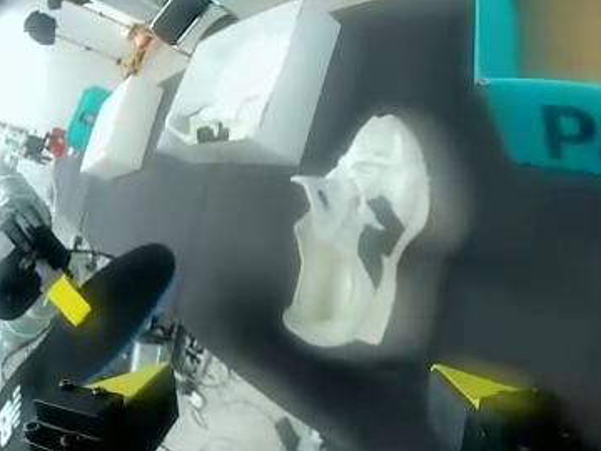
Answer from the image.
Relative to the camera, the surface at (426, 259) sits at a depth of 39.0 centimetres.
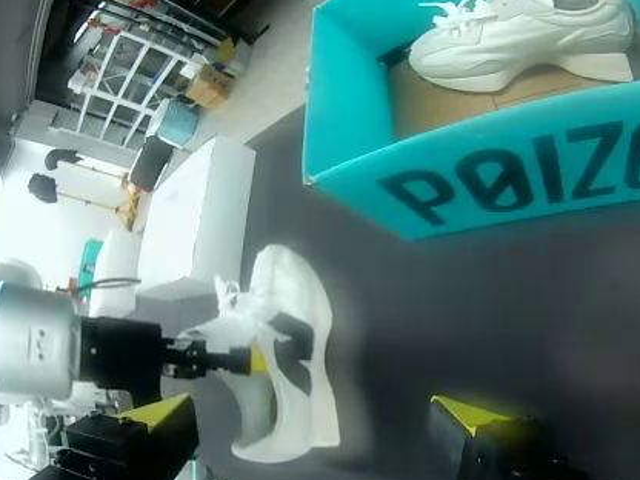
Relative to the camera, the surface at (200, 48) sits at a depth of 276.6 centimetres.
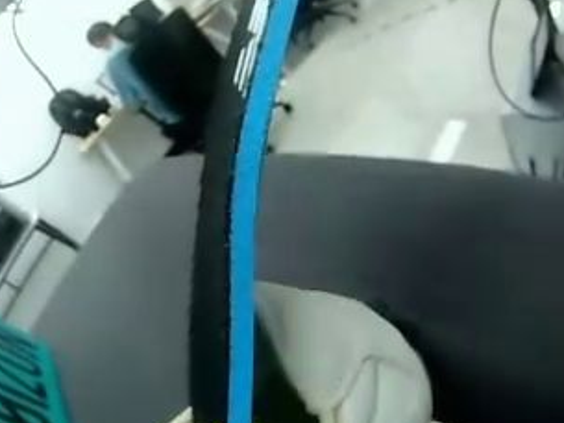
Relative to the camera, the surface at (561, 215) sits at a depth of 18.3 centimetres.
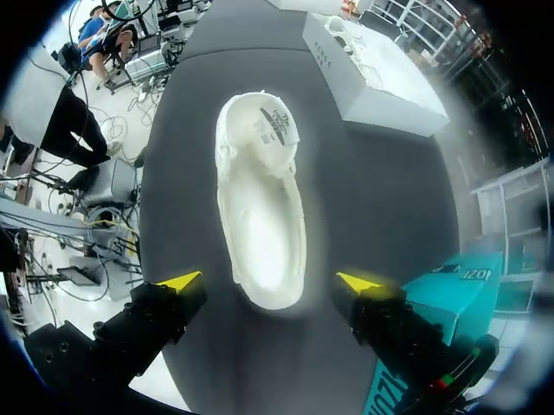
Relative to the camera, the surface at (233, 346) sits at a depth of 21.5 centimetres.
